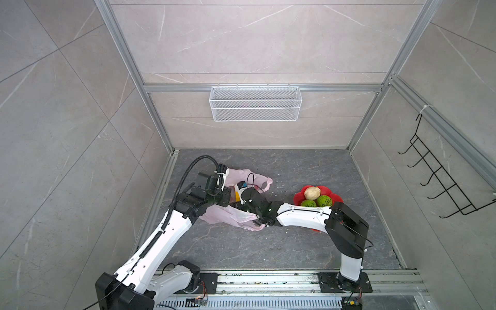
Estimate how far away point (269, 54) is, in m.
0.82
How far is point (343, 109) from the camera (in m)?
1.05
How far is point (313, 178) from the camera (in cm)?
108.6
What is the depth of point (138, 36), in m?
0.78
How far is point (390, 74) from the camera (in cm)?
88.1
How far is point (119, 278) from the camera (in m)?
0.39
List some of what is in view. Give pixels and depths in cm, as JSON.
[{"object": "aluminium mounting rail", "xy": [231, 284], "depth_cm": 76.2}, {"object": "white wire mesh basket", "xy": [224, 107], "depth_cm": 95.5}, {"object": "black wire hook rack", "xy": [466, 206], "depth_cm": 59.4}]
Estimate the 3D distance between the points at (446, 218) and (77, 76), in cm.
131.4
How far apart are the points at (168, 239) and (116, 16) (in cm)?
86.7
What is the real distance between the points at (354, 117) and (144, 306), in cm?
122.3
